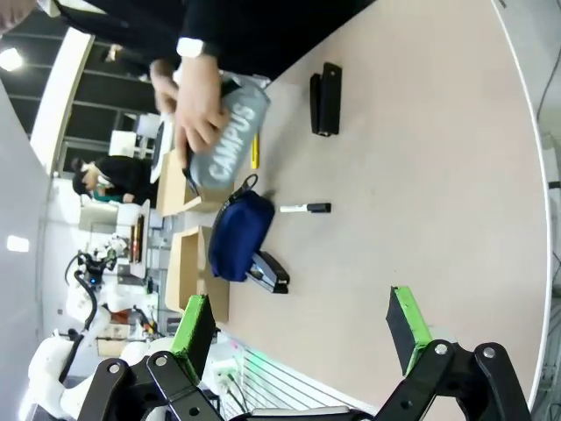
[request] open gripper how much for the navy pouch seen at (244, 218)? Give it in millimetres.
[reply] 106
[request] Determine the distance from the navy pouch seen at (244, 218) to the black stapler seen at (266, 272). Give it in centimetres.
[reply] 11
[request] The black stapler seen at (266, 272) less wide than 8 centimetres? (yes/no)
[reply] yes
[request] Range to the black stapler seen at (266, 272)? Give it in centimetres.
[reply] 58
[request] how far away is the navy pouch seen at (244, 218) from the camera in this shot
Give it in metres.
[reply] 0.62
